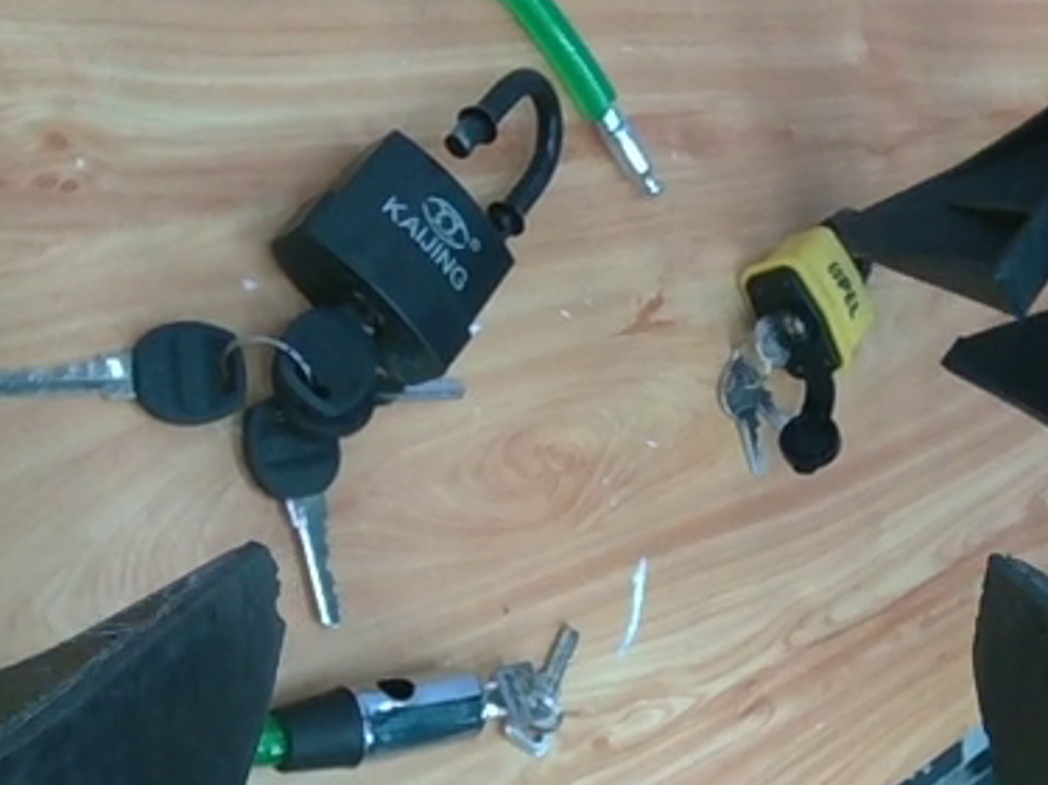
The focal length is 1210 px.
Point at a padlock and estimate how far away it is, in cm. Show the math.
Location: (392, 247)
Endpoints: (381, 144), (510, 272)
Apparent size = sqrt((510 - 381)^2 + (272 - 144)^2) = 182 px
Real size: about 5.1 cm
Depth = focal length * real size / apparent size = 1210 * 5.1 / 182 = 33.9 cm
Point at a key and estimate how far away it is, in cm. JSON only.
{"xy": [171, 372], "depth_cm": 30.4}
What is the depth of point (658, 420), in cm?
41.7
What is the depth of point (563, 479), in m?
0.388
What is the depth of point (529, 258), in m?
0.390
